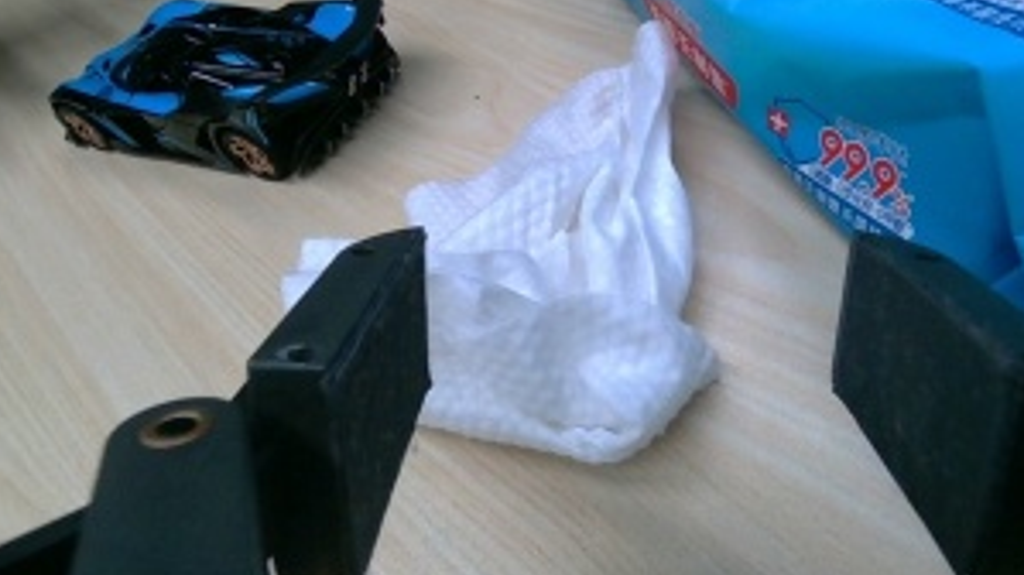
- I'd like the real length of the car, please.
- About 12.7 centimeters.
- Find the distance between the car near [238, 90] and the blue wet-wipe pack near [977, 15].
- About 20.4 centimeters apart.
